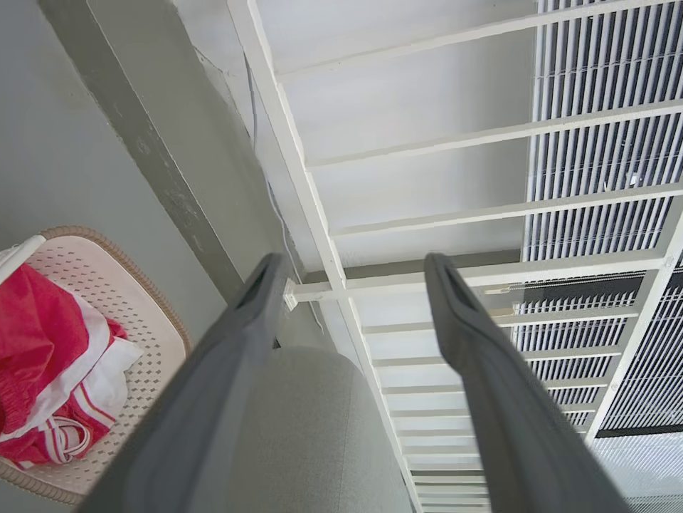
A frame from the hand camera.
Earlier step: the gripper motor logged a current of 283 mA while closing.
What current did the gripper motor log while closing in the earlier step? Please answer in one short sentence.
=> The gripper motor logged a current of 283 mA.
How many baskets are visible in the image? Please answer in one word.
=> One
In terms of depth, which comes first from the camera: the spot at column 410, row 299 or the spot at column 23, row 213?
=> The spot at column 23, row 213
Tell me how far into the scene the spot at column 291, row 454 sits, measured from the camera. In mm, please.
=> 581 millimetres
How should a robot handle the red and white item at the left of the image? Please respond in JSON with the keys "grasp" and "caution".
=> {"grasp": "Pinch a loose fold of the fabric and lift it slowly.", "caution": "Avoid snagging the fabric or its cord on the basket."}
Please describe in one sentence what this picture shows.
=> The picture shows two dark grey gripper fingers in front of a white barred framework and slatted panels, with a perforated basket holding red and white fabric at the left against a grey wall or floor surface.
